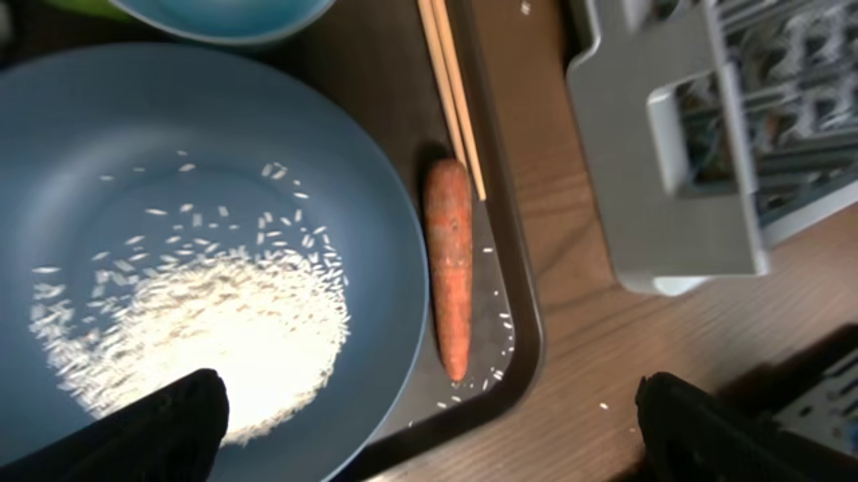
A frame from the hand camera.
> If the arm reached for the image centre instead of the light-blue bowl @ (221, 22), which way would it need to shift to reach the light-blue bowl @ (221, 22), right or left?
left
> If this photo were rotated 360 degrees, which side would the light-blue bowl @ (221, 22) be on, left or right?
left
